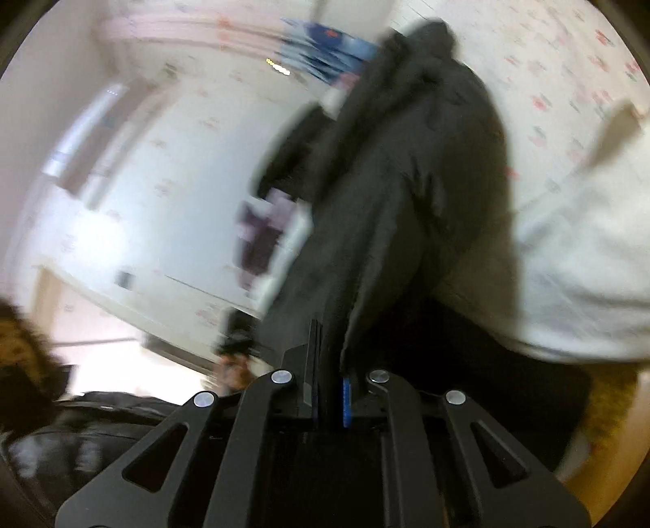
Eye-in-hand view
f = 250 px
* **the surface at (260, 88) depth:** 5 ft.
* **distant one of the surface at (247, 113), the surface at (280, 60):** The surface at (247, 113).
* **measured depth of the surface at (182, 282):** 4 ft.
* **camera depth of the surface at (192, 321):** 4 ft.
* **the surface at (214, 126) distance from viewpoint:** 4 ft.
